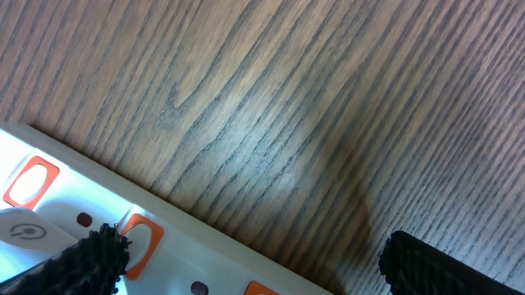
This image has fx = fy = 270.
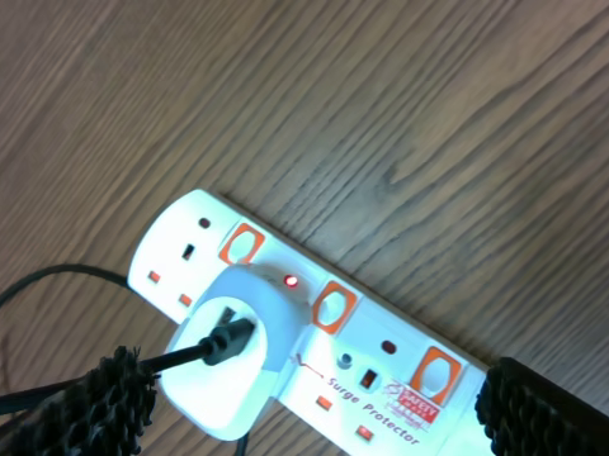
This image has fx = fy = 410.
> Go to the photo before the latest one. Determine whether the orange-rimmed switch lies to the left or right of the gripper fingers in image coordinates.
left
